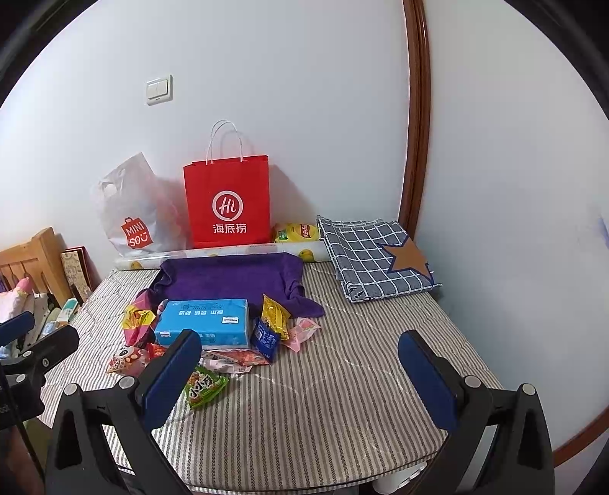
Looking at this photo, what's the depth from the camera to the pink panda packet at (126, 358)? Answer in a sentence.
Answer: The pink panda packet at (126, 358) appears at a camera distance of 24.2 centimeters.
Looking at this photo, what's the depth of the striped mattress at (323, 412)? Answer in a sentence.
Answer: The striped mattress at (323, 412) appears at a camera distance of 26.3 centimeters.
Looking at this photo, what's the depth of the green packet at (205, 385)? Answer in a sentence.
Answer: The green packet at (205, 385) appears at a camera distance of 26.0 centimeters.
